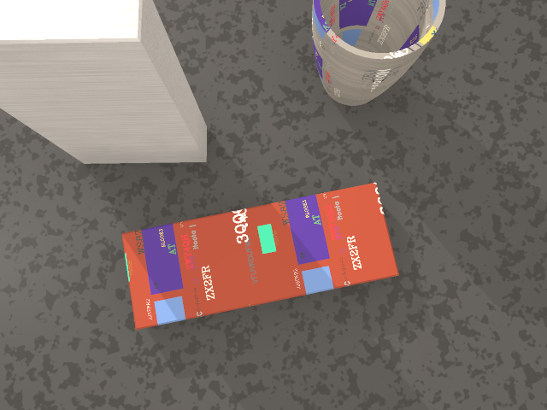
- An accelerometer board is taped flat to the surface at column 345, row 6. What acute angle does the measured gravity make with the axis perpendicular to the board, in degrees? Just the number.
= 82
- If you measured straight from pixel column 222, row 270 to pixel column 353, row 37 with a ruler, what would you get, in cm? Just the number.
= 16
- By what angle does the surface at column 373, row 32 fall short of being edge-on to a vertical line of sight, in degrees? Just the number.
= 11
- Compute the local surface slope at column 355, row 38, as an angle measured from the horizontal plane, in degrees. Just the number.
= 77
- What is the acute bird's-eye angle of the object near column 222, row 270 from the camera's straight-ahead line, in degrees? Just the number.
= 81
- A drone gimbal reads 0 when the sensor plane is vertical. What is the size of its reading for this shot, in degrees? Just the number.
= 80
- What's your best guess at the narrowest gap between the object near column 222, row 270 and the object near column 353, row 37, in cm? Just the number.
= 5
